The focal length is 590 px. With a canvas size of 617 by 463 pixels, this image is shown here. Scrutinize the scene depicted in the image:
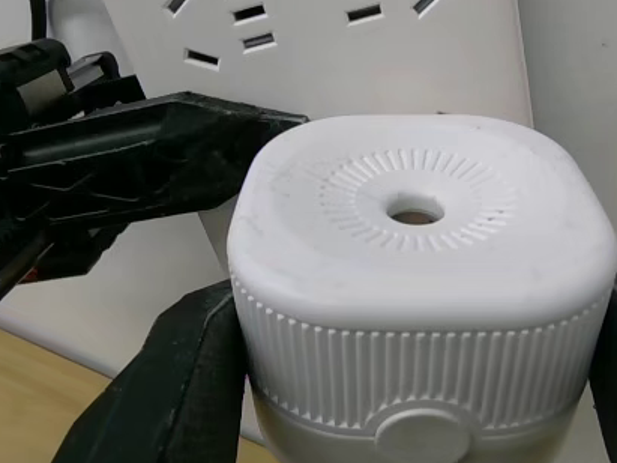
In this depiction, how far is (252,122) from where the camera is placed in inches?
5.48

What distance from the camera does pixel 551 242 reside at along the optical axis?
7.8cm

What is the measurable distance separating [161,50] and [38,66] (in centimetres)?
4.0

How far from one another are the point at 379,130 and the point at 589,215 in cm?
4.5

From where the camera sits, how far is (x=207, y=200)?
15.0cm

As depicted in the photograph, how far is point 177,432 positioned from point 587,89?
0.448 ft

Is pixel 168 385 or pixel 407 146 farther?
pixel 407 146

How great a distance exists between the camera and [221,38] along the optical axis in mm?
144

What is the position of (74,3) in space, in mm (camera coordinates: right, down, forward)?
(-94, -91, 238)

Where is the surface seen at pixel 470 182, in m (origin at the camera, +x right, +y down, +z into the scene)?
(0.027, -0.008, 0.097)

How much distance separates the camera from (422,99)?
14.1 centimetres

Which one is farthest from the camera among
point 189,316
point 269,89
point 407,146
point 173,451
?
point 269,89

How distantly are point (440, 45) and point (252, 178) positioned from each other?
0.201 feet

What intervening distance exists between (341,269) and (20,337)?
52.0cm

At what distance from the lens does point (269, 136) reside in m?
0.141

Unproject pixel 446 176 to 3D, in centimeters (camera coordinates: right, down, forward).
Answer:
(2.4, -0.9, 9.9)

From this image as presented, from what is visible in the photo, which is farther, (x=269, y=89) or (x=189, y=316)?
(x=269, y=89)

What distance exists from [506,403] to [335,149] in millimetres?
54

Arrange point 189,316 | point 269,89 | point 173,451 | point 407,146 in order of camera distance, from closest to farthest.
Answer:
point 173,451 → point 189,316 → point 407,146 → point 269,89

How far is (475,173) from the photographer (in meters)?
0.099

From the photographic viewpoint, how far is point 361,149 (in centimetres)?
10.8

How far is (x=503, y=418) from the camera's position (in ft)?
0.255

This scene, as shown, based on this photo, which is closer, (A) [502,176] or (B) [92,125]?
(A) [502,176]
